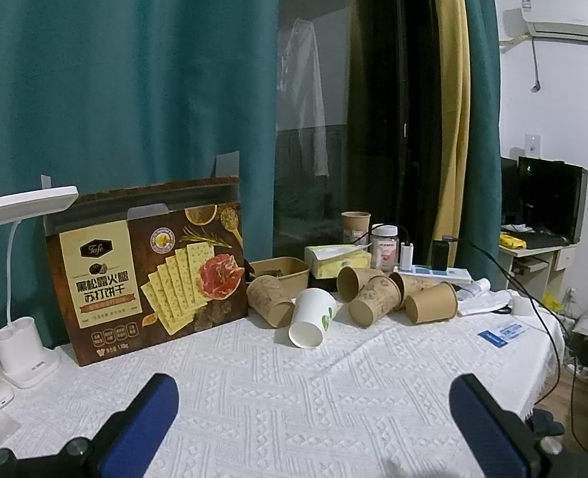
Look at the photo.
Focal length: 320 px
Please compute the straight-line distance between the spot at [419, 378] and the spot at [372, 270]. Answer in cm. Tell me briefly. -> Around 28.1cm, point to point.
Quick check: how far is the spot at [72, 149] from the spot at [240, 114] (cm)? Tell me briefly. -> About 32.7cm.
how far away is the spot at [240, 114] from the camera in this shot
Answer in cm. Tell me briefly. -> Estimated at 60.5cm.
